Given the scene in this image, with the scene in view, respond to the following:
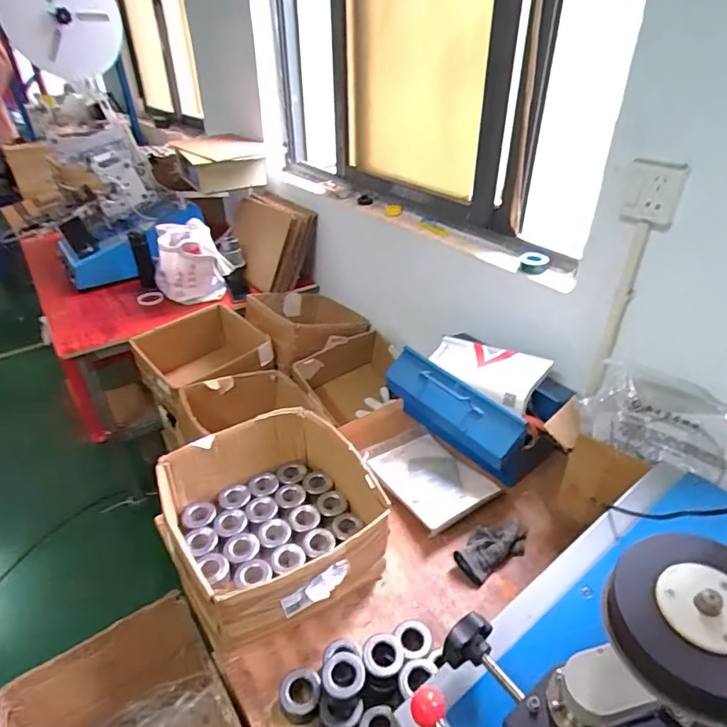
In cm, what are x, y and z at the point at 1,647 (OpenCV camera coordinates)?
(-112.3, 88.1, 152.4)

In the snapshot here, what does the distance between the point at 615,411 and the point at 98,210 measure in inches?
70.20

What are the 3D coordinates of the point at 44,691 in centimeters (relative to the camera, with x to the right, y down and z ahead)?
(-50.5, 51.9, 77.7)

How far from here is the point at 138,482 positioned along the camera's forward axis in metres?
2.128

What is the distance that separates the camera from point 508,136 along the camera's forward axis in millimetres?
1109

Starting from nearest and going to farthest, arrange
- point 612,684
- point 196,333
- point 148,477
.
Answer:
point 612,684
point 196,333
point 148,477

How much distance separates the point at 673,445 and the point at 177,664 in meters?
0.979

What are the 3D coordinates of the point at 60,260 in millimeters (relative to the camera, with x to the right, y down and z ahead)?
(-1094, -371, 1774)

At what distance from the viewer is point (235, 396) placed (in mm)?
1390

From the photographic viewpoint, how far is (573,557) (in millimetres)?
661

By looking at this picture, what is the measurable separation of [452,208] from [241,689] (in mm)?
1321

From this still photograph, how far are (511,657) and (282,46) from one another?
1.734 metres

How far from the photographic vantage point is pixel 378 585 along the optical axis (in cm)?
87.5

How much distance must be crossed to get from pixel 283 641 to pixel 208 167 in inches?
58.84

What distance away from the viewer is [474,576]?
0.880m

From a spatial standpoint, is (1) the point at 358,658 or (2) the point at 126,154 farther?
(2) the point at 126,154

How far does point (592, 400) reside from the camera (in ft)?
2.997

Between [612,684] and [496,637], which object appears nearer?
[612,684]

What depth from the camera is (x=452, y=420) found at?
1018 mm

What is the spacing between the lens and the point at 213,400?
136.7cm

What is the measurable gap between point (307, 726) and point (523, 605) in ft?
1.164

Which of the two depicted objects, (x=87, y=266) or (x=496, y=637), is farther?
(x=87, y=266)

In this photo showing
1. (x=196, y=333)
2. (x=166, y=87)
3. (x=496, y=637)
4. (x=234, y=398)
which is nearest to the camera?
(x=496, y=637)
